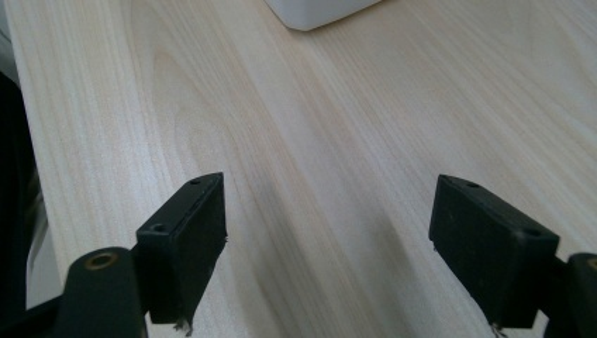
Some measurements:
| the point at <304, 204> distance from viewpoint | 13.1 cm. |
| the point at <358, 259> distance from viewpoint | 12.4 cm. |
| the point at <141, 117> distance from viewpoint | 14.7 cm. |
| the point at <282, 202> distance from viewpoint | 13.2 cm. |
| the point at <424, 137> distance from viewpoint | 14.1 cm. |
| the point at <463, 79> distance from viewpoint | 15.0 cm. |
